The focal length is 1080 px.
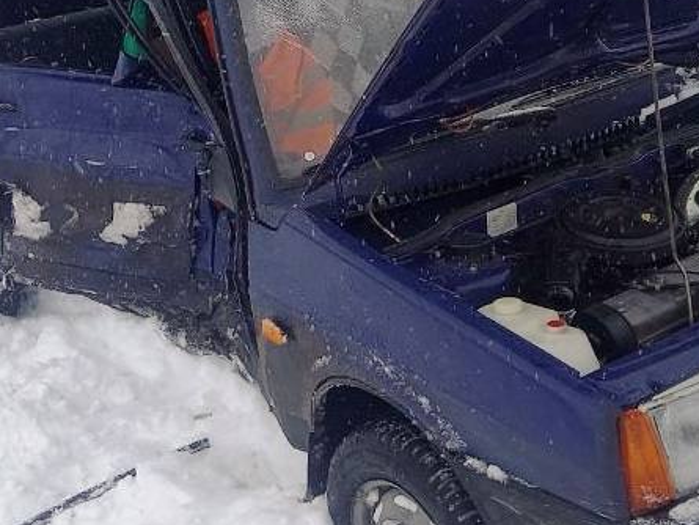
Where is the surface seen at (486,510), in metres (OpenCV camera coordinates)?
(0.29, 0.53, 2.34)

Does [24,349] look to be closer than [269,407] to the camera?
No

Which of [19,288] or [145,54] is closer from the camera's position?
[145,54]

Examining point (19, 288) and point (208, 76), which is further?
point (19, 288)

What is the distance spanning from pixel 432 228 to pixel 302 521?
2.82ft

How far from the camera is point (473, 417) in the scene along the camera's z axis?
2272mm

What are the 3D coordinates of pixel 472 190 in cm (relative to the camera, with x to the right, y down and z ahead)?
(33, -19, 291)

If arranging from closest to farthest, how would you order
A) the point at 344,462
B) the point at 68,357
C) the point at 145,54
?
the point at 344,462
the point at 145,54
the point at 68,357

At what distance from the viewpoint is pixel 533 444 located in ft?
7.12

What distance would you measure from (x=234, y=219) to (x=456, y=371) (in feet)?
3.04

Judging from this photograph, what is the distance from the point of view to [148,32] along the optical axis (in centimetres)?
315

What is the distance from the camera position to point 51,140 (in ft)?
11.5

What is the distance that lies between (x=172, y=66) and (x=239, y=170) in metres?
0.44

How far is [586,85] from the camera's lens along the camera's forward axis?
3.02 metres

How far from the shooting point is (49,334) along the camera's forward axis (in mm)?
4040

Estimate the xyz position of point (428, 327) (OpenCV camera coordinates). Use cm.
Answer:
(17, 14, 234)

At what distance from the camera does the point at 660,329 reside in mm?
2435

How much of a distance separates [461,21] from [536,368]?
2.68 ft

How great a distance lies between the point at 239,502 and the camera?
3.09 m

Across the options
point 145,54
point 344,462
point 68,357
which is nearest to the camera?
point 344,462

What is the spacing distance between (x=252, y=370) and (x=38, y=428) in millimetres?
799

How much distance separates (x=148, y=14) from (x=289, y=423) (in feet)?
4.01

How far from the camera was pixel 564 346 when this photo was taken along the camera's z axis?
2366 mm
